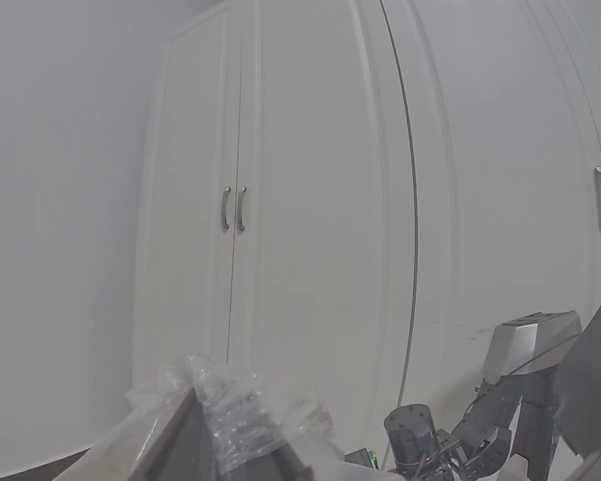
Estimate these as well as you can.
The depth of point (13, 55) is 17.9 in.
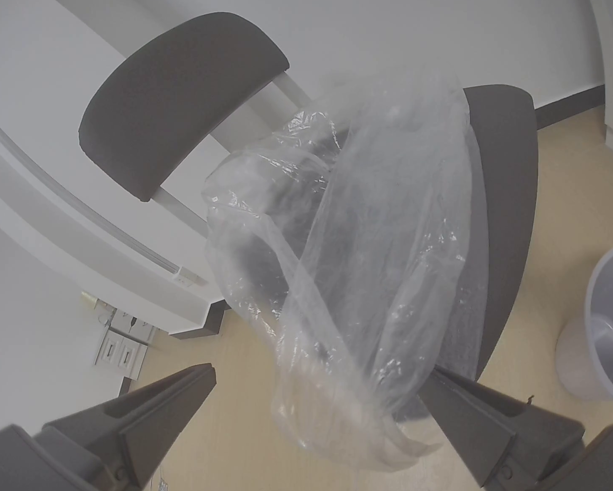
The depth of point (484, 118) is 6.7 in.
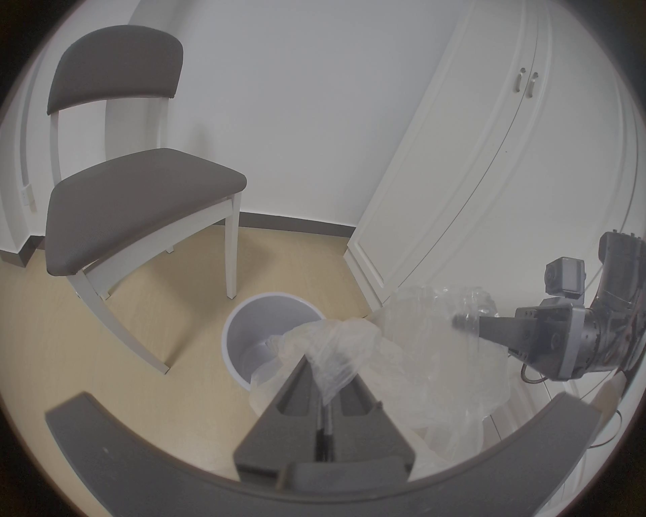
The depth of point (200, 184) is 9.9 in.
